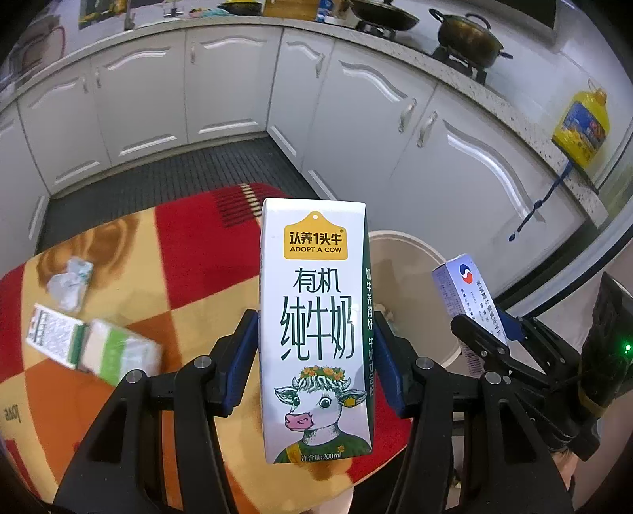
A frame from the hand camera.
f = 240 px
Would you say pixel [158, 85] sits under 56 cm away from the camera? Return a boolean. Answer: False
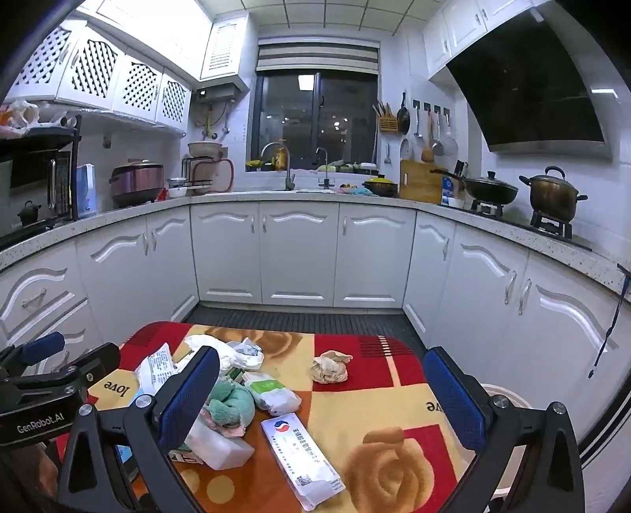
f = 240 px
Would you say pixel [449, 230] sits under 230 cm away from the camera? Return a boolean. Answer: True
